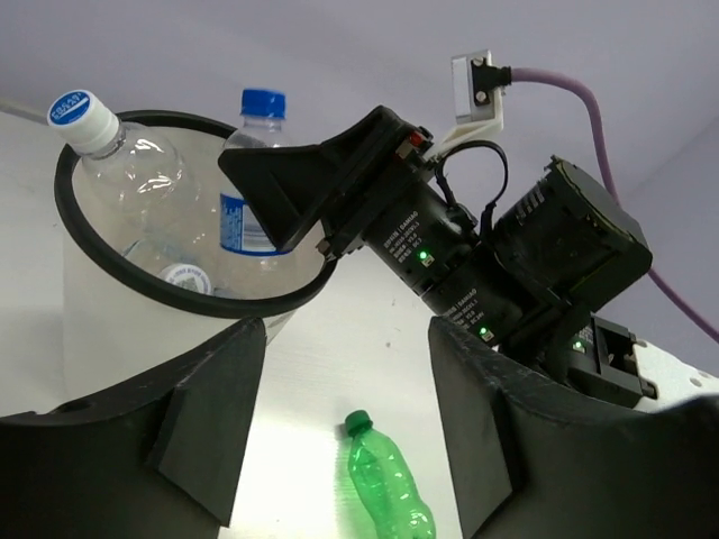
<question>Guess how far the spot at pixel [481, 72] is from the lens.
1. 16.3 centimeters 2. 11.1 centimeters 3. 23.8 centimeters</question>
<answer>3</answer>
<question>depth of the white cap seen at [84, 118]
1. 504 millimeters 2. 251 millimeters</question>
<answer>2</answer>
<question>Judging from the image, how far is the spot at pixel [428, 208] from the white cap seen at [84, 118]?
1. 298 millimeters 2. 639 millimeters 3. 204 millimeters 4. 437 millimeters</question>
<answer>3</answer>
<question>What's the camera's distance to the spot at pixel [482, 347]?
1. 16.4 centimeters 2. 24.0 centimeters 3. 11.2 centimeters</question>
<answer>3</answer>
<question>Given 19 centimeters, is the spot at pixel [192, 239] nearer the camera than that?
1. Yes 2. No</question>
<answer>2</answer>
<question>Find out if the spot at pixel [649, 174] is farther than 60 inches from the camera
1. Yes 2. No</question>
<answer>2</answer>
